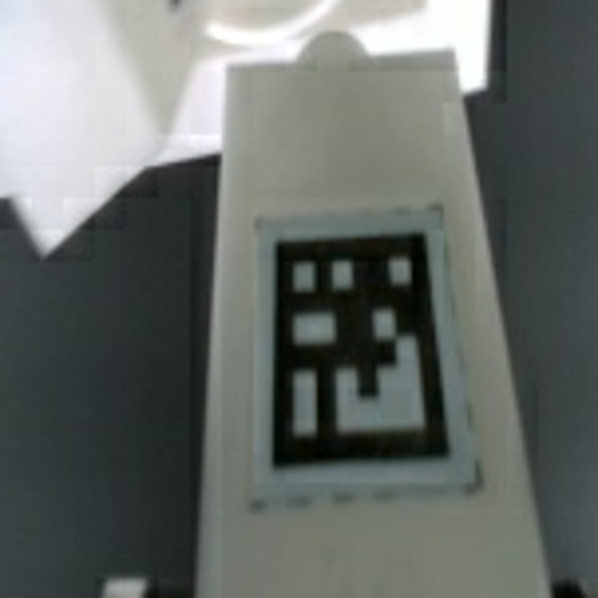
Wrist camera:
Which of point (556, 394) and point (140, 13) is at the front, depth-wise? Answer: Point (140, 13) is closer.
Is point (17, 405) further away from the camera than point (136, 33)? Reply YES or NO. Answer: YES
what is distance of point (69, 354) to the camera Answer: About 287 mm.
Compute the norm of the vector from point (49, 215) to point (69, 354). Answer: approx 141 mm
So how far away from us is point (49, 215) in this picture? Answer: 155 mm from the camera.
How far away from the viewer does point (528, 394) sit? Answer: Roughly 303 mm from the viewpoint.
